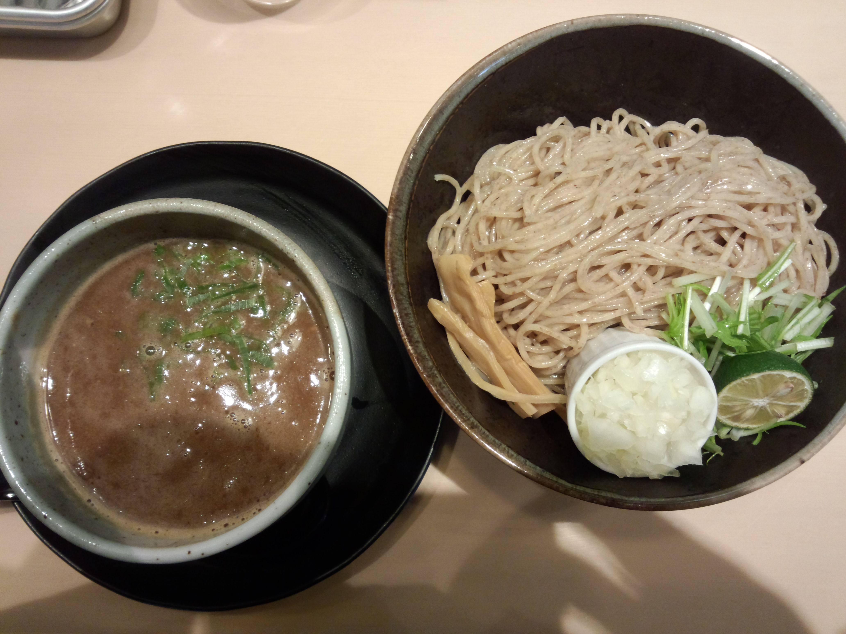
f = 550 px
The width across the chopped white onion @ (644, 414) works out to 2.1 inches.
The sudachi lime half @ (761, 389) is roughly 1.5 inches across.
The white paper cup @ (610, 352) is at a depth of 8.7 inches.
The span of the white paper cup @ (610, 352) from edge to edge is 2.3 inches.
